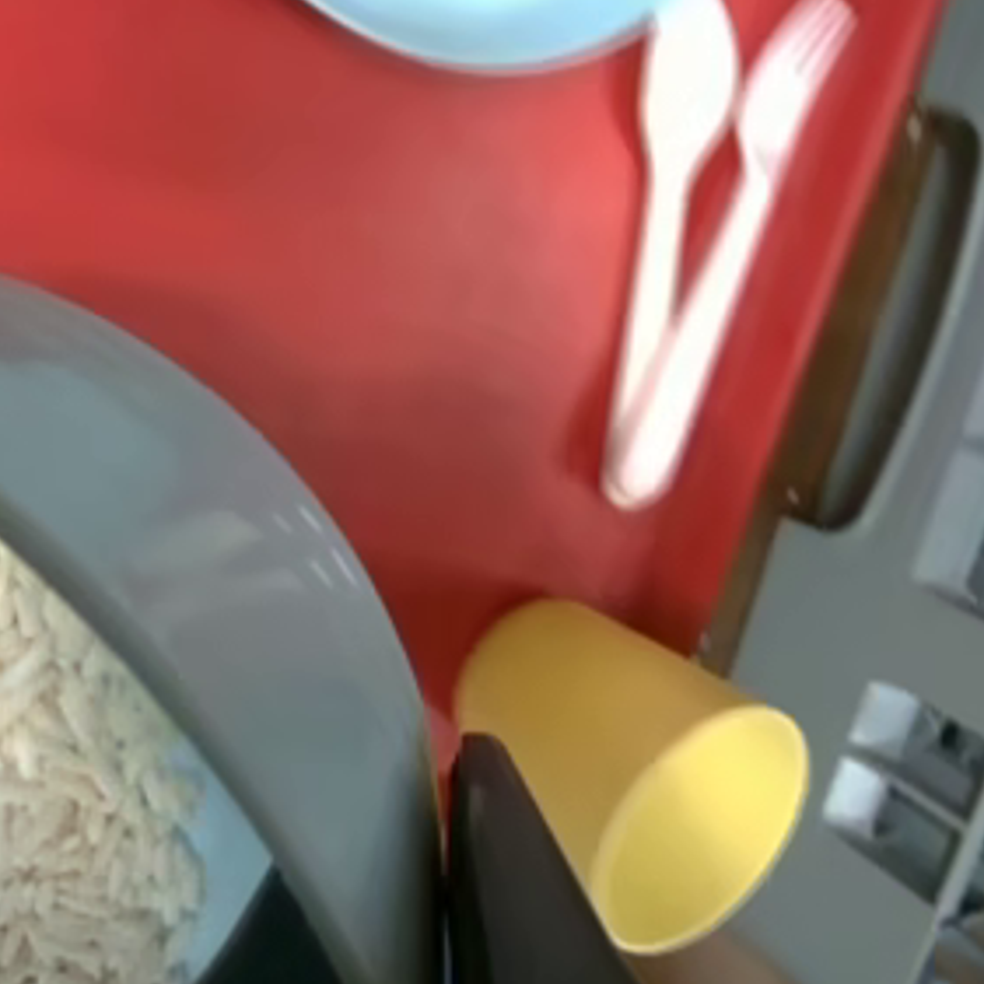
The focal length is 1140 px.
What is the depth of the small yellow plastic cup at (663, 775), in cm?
32.3
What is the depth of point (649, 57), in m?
0.30
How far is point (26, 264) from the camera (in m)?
0.24
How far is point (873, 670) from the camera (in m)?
0.39
